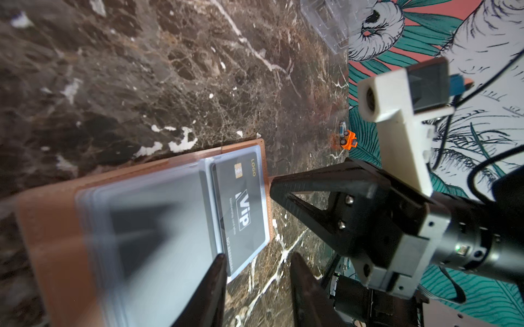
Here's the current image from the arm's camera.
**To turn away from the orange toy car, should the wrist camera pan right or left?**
left

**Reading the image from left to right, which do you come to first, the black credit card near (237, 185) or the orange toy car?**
the black credit card

